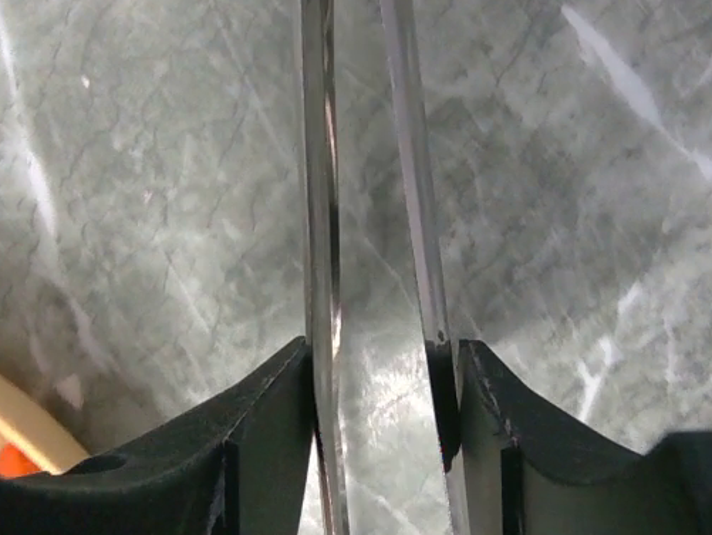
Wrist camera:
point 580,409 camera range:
6.2 inches.
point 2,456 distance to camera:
6.4 inches.
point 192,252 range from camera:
6.1 inches.
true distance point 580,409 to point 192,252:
4.2 inches.
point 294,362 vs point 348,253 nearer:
Point 294,362.
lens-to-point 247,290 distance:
6.1 inches.
